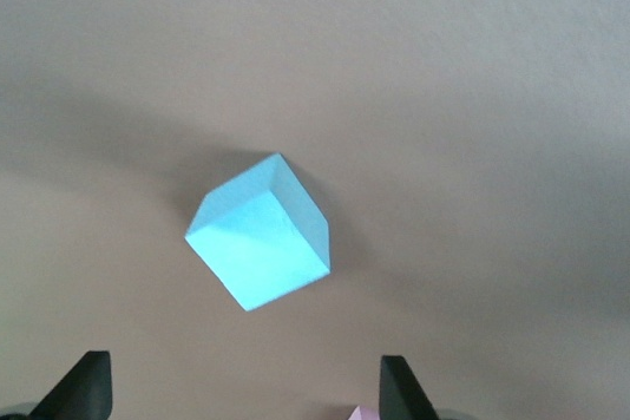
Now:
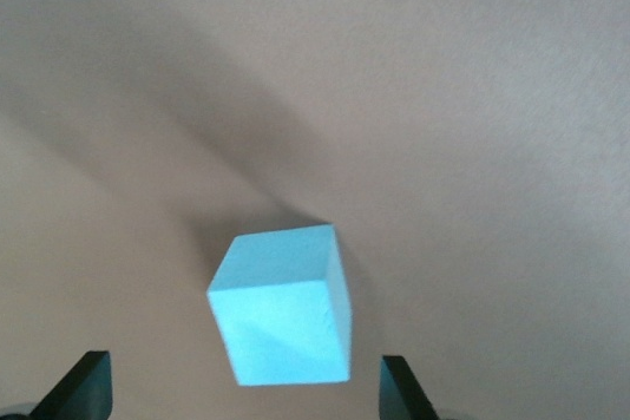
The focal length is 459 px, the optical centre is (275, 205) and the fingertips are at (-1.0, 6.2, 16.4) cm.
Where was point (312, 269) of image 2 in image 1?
[261, 188]
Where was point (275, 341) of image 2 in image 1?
[255, 259]
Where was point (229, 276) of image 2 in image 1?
[200, 220]
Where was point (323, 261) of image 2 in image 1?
[272, 179]
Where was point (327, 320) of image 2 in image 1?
[287, 224]
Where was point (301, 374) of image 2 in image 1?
[292, 279]
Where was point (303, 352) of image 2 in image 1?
[283, 259]
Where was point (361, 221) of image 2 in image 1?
[301, 140]
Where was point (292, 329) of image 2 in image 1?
[264, 242]
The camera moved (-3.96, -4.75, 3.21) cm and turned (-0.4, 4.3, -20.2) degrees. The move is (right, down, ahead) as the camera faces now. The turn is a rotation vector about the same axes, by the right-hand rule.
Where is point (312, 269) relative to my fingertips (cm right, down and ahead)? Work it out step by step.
Same point in image 1: (261, 188)
Lens distortion: small
Without the rotation = (261, 188) rotated by (0.4, -4.3, 20.2) degrees = (234, 175)
Disparity in y = 175 - 269 = -94 px
Pixels from centre = 175 - 205 = -30 px
Depth = (focal length × move down - pixels from centre × move ahead) / disparity = (459 × (-4.75) - (-30) × 3.21) / (-94) = (-2180.25 - (-96.3)) / (-94) = -2083.95 / (-94) = 22.2 cm
Right of the camera = (x - centre x) × depth / focal length = (312 - 275) × 22.2 / 459 = 1.8 cm
Down from the camera = (y - centre y) × depth / focal length = (269 - 205) × 22.2 / 459 = 3.1 cm
From the fingertips = (right, down, depth) - fingertips = (1.8, 3.1, 22.2) - (-1.0, 6.2, 16.4) = (2.8, -3.1, 5.8) cm
Between the fingers? no
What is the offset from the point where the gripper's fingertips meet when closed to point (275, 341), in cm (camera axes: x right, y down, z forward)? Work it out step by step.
Same point in image 1: (255, 259)
Lens distortion: small
Without the rotation = (255, 259) rotated by (0.4, -4.3, 20.2) degrees = (204, 240)
Disparity in y = 240 - 341 = -101 px
Pixels from centre = 240 - 205 = 35 px
Depth = (focal length × move down - pixels from centre × move ahead) / disparity = (459 × (-4.75) - 35 × 3.21) / (-101) = (-2180.25 - 112.35) / (-101) = -2292.6 / (-101) = 22.7 cm
Right of the camera = (x - centre x) × depth / focal length = (275 - 275) × 22.7 / 459 = 0.0 cm
Down from the camera = (y - centre y) × depth / focal length = (341 - 205) × 22.7 / 459 = 6.7 cm
From the fingertips = (right, down, depth) - fingertips = (0.0, 6.7, 22.7) - (-1.0, 6.2, 16.4) = (1.0, 0.5, 6.3) cm
Between the fingers? no
